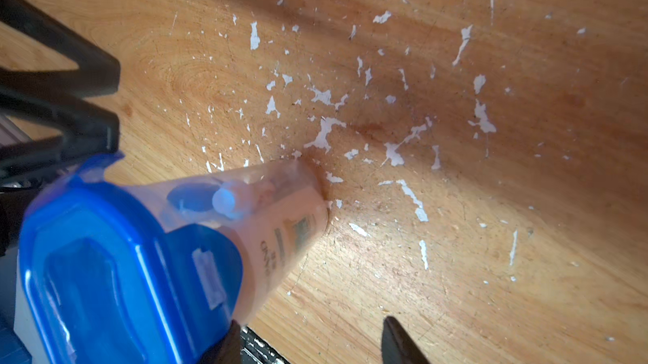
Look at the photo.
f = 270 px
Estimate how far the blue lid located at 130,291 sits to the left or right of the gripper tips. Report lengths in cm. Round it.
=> left: 5 cm
